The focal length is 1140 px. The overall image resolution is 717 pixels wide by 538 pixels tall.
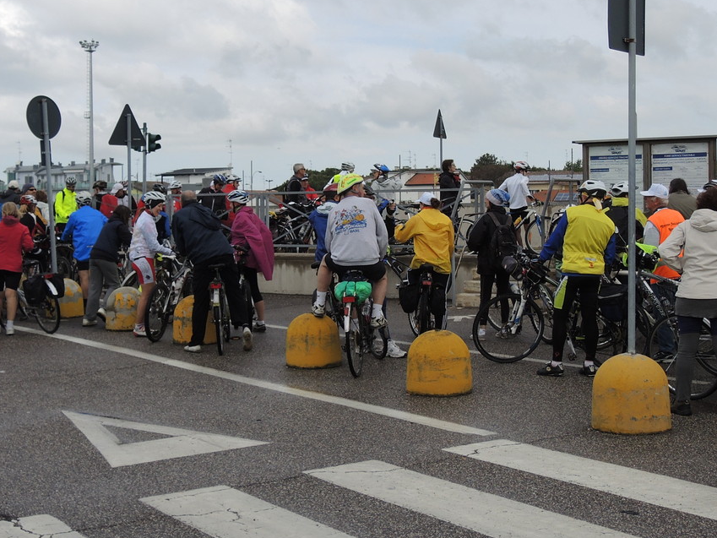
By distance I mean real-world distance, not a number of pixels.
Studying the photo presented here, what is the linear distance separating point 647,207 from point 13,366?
704cm

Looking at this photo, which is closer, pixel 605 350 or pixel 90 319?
pixel 605 350

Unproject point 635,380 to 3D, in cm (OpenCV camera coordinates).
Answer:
(195, 78, 797)

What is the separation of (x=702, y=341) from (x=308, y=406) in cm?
338

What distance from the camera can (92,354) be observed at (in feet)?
42.7

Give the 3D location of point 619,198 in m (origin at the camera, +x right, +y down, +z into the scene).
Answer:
(2.87, -0.78, 12.39)

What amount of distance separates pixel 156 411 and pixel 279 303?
902cm

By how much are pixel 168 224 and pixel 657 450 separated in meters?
12.8

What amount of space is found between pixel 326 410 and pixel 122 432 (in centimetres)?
162

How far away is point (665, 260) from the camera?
8.66m

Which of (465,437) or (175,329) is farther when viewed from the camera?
(175,329)

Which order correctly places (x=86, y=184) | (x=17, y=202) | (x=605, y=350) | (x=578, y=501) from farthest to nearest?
1. (x=86, y=184)
2. (x=17, y=202)
3. (x=605, y=350)
4. (x=578, y=501)

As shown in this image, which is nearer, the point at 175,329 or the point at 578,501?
the point at 578,501

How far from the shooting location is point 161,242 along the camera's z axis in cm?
1622

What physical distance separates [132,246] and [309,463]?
25.2ft

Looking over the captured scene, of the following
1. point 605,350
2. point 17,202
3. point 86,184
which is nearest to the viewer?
point 605,350

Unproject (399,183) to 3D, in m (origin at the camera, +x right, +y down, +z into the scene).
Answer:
(0.87, -1.83, 24.27)

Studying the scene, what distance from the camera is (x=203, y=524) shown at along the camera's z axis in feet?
19.7

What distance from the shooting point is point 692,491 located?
254 inches

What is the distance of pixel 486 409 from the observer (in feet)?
29.9

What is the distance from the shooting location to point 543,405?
9.20m

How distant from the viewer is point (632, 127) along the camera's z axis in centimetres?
871

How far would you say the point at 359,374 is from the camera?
1081 cm
